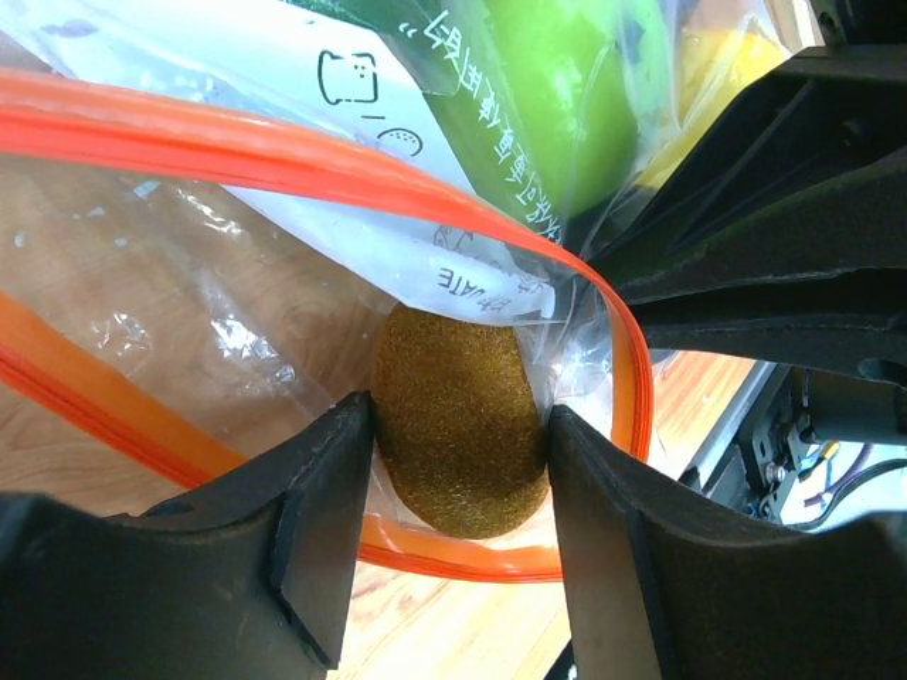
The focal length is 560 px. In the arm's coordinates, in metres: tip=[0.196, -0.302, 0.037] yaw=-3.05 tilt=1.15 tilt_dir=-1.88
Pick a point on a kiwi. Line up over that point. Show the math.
Kiwi: pixel (461, 432)
Going straight down, the gripper lands at: (459, 413)
Gap right in the image: about -0.012 m
Gap up in the image: about -0.005 m
Image right, in the arm's axes = (cos(yaw), sin(yaw)) = (cos(-3.05), sin(-3.05)) = (-0.996, -0.091)
Image up, in the arm's axes = (-sin(yaw), cos(yaw)) = (0.091, -0.996)
Move = gap right * image right + gap up * image up = -0.012 * (-0.996, -0.091) + (-0.005) * (0.091, -0.996) = (0.011, 0.006) m
New position = tip + move = (0.196, -0.302) + (0.011, 0.006) = (0.207, -0.296) m
Length of the move = sqrt(0.011^2 + 0.006^2) = 0.013 m
Lined up already (within 0.02 m)? 0.013 < 0.02, so yes
